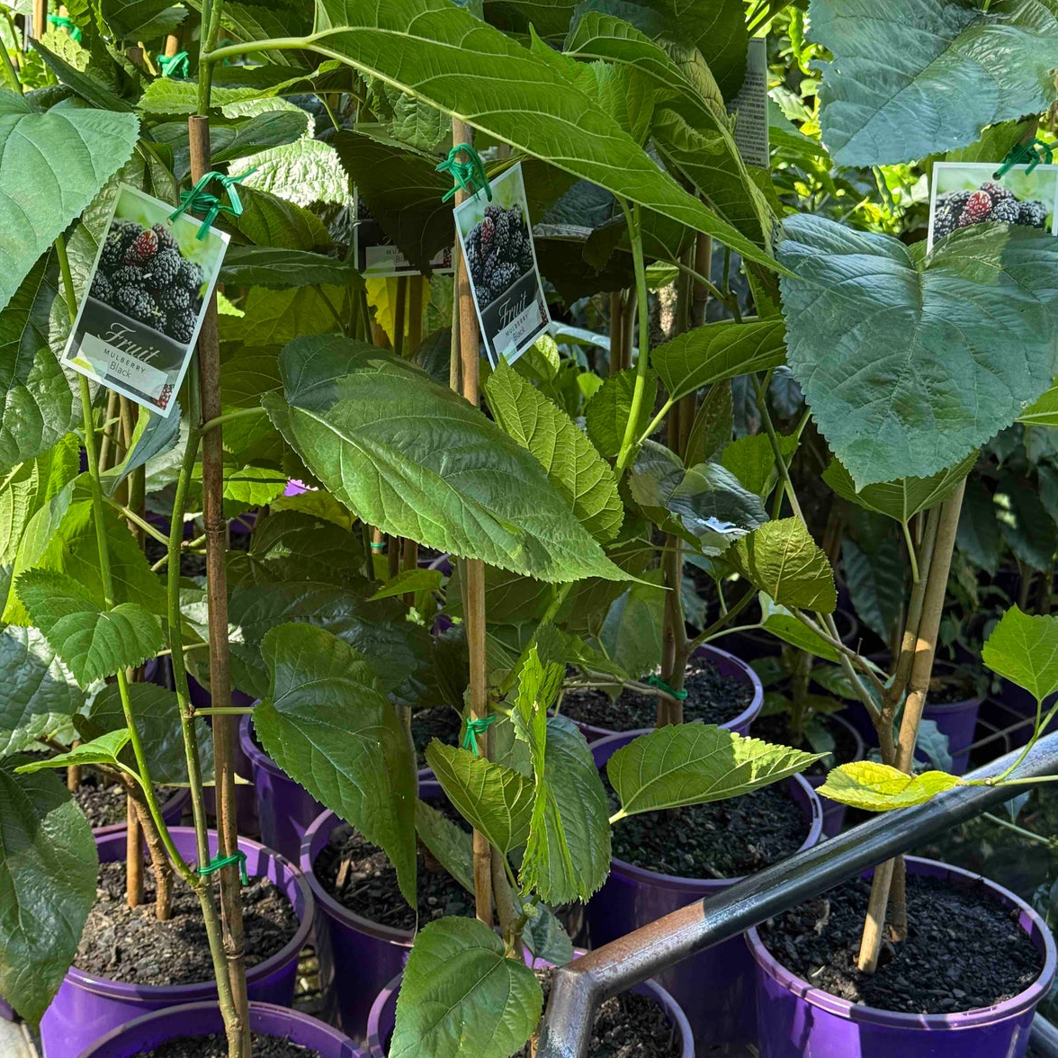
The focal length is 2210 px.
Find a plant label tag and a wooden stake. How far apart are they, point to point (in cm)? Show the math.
Plant label tag: at (145, 300), depth: about 120.9 cm
Wooden stake: at (221, 649), depth: about 131.7 cm
Offset in the image plane: about 20.3 cm
Depth offset = 131.7 - 120.9 = 10.8 cm
Straight-line distance = sqrt(offset in the image plane^2 + depth offset^2) = sqrt(20.3^2 + 10.8^2) = 23.0 cm
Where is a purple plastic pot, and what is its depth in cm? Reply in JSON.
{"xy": [710, 968], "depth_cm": 166.9}
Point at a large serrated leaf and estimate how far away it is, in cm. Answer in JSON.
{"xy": [425, 461], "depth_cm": 121.4}
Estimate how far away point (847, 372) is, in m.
1.163
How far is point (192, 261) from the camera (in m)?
1.221
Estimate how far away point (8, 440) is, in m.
1.272
